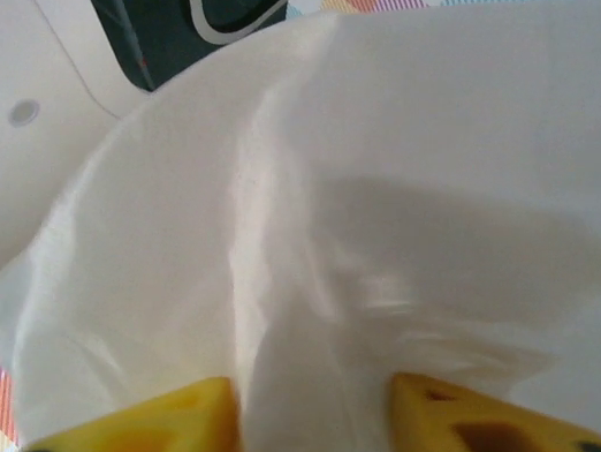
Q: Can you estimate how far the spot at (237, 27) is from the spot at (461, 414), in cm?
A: 286.8
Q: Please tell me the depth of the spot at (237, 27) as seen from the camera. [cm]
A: 265.0
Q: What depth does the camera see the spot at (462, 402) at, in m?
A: 0.075
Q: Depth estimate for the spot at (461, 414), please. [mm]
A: 71
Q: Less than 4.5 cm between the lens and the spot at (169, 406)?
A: no
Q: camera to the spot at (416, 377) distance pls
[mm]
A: 86
